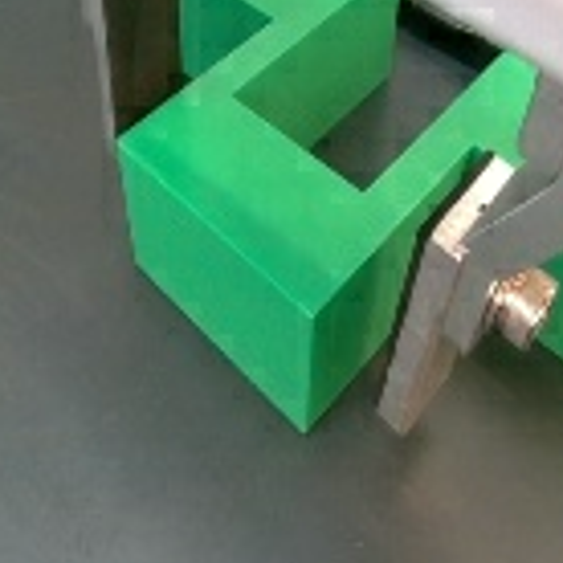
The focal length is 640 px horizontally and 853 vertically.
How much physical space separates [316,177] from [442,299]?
0.04 metres

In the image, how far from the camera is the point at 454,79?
0.22m

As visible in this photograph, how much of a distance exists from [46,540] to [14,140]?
11.0 centimetres

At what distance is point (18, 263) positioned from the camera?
171 millimetres

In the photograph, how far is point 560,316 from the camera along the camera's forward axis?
0.503 feet

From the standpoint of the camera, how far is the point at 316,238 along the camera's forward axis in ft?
0.44

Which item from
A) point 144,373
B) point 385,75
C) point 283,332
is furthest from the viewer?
point 385,75

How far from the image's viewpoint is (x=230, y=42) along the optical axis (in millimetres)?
196

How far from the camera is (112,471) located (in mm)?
137

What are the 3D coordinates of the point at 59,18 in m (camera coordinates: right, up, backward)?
(-0.083, 0.073, -0.239)

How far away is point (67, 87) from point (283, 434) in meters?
0.13

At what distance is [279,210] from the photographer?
0.455ft

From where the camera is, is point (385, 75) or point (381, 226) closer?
point (381, 226)

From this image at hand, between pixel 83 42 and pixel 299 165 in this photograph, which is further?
pixel 83 42

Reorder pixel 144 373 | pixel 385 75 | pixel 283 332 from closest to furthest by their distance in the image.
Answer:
pixel 283 332 → pixel 144 373 → pixel 385 75

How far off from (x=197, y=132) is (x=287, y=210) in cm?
2.9

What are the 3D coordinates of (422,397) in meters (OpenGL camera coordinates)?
(0.030, -0.019, -0.139)

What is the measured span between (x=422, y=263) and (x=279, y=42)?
3.00 inches

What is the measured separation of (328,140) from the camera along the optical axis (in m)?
0.20

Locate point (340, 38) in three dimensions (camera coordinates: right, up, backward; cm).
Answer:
(1.6, 5.1, -18.9)

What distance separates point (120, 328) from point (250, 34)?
75 millimetres

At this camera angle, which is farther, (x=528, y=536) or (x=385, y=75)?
(x=385, y=75)

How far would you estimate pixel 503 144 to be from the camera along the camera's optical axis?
15.2 cm
